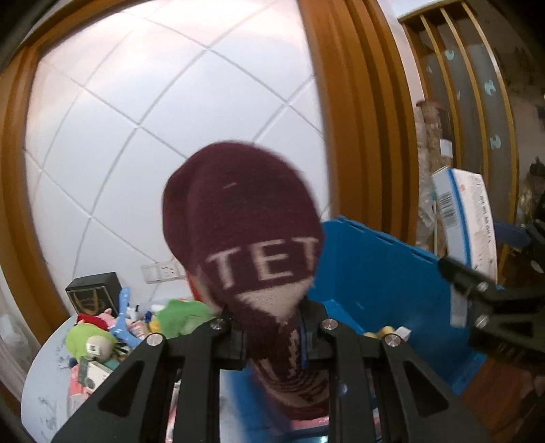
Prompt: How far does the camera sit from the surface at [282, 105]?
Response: 72.6 centimeters, roughly.

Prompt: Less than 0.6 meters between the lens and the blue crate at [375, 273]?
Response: yes

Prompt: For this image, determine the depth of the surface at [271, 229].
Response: 8.0 centimeters or so.

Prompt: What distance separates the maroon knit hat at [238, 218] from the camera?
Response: 8.1 centimeters from the camera.

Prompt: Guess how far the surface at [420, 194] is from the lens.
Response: Roughly 86.8 centimeters.

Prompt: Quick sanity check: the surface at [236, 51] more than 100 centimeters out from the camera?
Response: no

